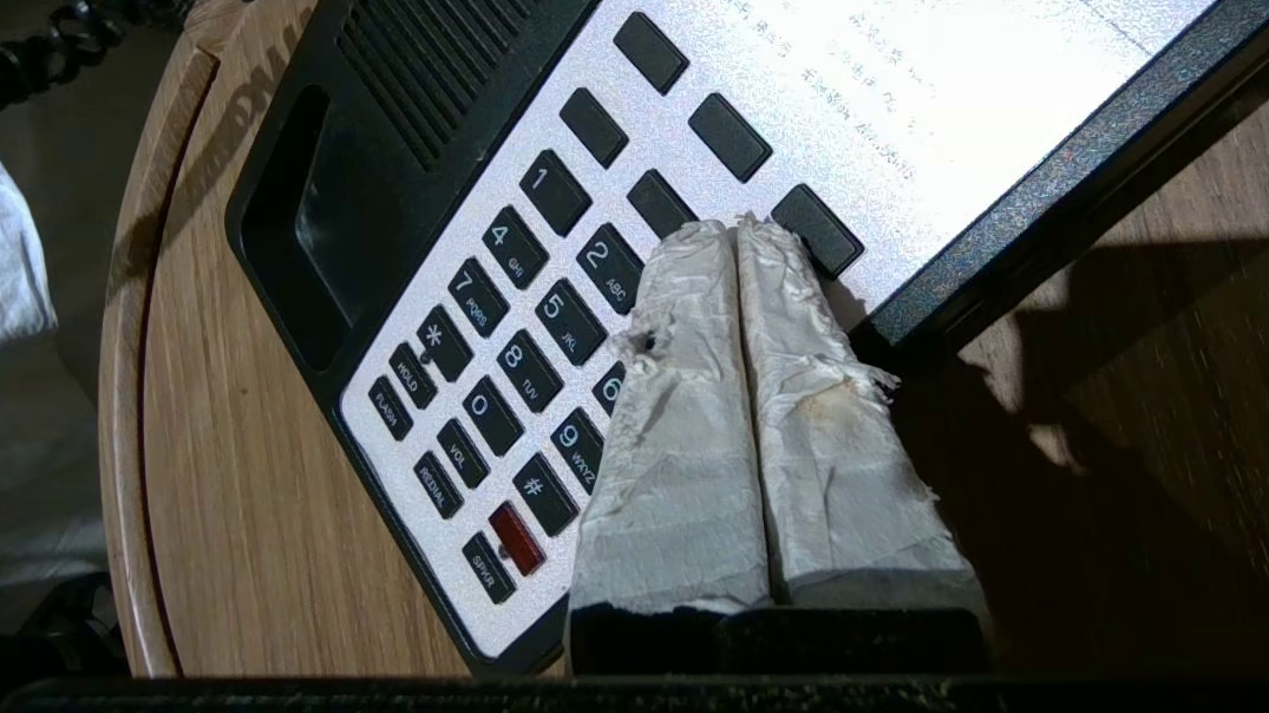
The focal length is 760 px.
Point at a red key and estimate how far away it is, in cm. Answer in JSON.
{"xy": [507, 522], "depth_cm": 16.8}
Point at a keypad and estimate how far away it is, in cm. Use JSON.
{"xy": [512, 244], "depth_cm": 16.2}
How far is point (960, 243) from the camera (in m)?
0.117
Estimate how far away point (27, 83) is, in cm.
19.6
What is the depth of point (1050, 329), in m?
0.150
